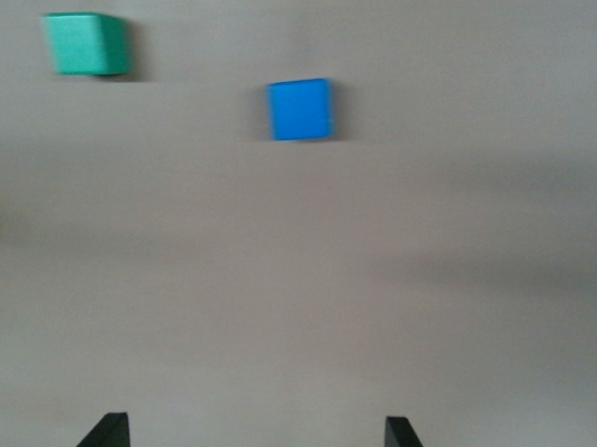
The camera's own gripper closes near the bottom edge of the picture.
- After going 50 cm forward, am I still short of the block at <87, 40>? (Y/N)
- N
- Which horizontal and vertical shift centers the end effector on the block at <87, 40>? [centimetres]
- 16.4 cm left / 23.1 cm up
